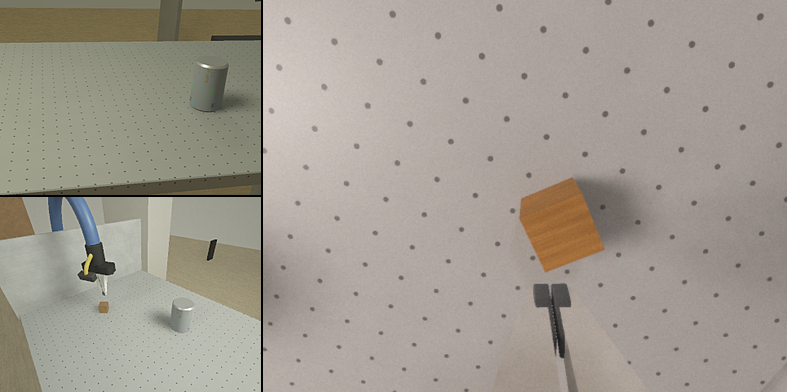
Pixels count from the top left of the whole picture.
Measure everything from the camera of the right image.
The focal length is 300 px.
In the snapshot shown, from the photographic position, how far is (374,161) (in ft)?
0.638

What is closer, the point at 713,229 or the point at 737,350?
the point at 713,229

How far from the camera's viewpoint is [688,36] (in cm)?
17.1

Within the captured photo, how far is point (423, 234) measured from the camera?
209 mm

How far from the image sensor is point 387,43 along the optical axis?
0.174 metres

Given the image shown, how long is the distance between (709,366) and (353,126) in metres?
0.313

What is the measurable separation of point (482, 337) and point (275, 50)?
232 millimetres

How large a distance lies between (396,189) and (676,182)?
182 millimetres

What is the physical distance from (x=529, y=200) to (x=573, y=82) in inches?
2.97

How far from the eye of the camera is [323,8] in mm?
169

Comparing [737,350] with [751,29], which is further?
[737,350]

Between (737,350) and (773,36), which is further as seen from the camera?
(737,350)

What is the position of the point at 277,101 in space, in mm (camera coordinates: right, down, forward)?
(-150, -58, 184)

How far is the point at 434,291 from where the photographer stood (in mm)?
223

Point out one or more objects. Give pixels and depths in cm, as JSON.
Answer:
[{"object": "cube", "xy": [560, 225], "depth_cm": 16.7}]

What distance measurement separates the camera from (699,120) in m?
0.185

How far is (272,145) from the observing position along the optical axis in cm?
19.2

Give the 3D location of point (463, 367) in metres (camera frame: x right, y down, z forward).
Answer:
(-0.050, 0.138, 0.243)
